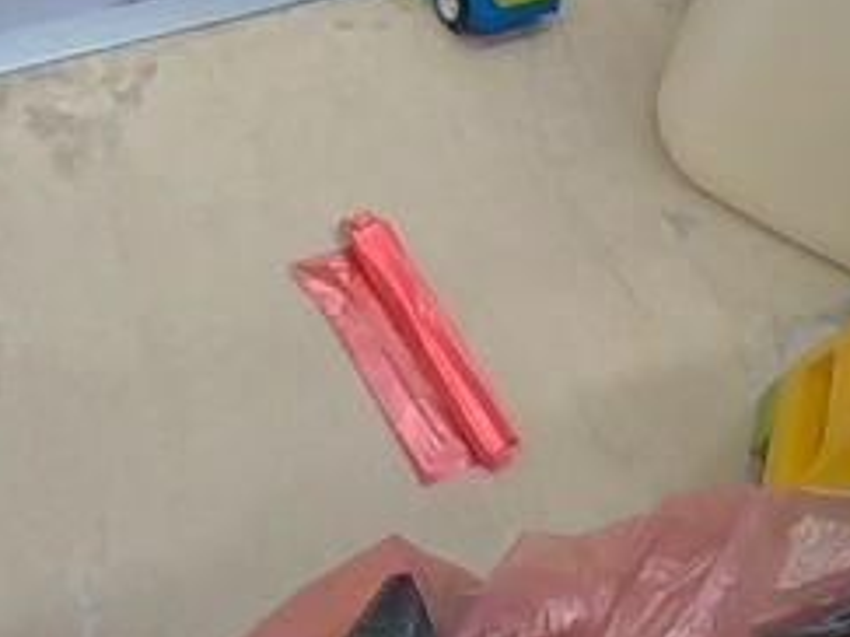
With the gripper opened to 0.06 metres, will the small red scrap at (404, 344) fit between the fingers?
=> yes
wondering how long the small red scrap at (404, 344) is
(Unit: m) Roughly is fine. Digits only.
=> 0.11
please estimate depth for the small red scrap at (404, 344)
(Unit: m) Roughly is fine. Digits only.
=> 0.57
